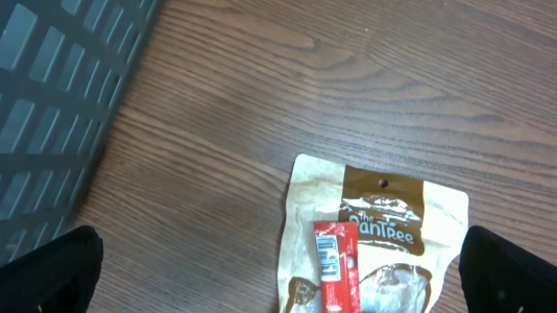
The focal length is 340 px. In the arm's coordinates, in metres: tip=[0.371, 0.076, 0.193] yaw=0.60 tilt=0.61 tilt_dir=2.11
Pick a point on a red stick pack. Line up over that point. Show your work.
Red stick pack: at (335, 233)
Where the gripper would land: (265, 199)
Offset right in the image ~ 0.054 m
Offset up in the image ~ -0.024 m
Image right, in the arm's axes = (cos(yaw), sin(yaw)) = (cos(0.60), sin(0.60)) = (0.825, 0.565)
Image up, in the arm's axes = (-sin(yaw), cos(yaw)) = (-0.565, 0.825)
Move = offset right * image right + offset up * image up = 0.054 * (0.825, 0.565) + (-0.024) * (-0.565, 0.825) = (0.058, 0.011) m
Target = tip + move = (0.371, 0.076) + (0.058, 0.011) = (0.429, 0.087) m
Distance to move = sqrt(0.058**2 + 0.011**2) = 0.059 m
Lined up already (within 0.02 m)? 0.059 >= 0.02, so no
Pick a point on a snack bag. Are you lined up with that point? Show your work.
Snack bag: at (407, 212)
Where the gripper would land: (265, 199)
Offset right in the image ~ 0.116 m
Offset up in the image ~ -0.009 m
Image right, in the arm's axes = (cos(yaw), sin(yaw)) = (cos(0.60), sin(0.60)) = (0.825, 0.565)
Image up, in the arm's axes = (-sin(yaw), cos(yaw)) = (-0.565, 0.825)
Move = offset right * image right + offset up * image up = 0.116 * (0.825, 0.565) + (-0.009) * (-0.565, 0.825) = (0.101, 0.058) m
Target = tip + move = (0.371, 0.076) + (0.101, 0.058) = (0.472, 0.134) m
Distance to move = sqrt(0.101**2 + 0.058**2) = 0.116 m
Lined up (within 0.02 m)? 0.116 >= 0.02, so no
